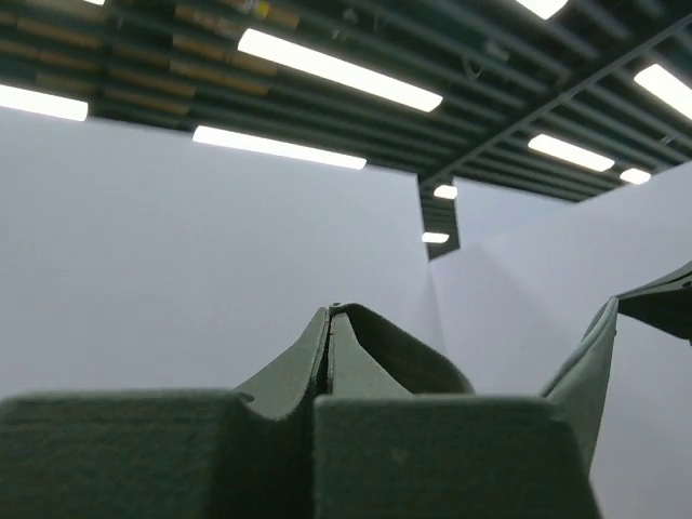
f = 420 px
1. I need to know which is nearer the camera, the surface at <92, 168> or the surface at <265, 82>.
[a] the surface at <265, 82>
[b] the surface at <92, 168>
[b]
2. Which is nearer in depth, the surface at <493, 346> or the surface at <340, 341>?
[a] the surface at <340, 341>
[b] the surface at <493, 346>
[a]
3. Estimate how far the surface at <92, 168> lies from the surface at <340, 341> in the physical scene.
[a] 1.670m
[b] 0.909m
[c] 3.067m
[b]
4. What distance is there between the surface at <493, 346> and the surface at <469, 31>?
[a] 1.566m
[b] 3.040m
[b]
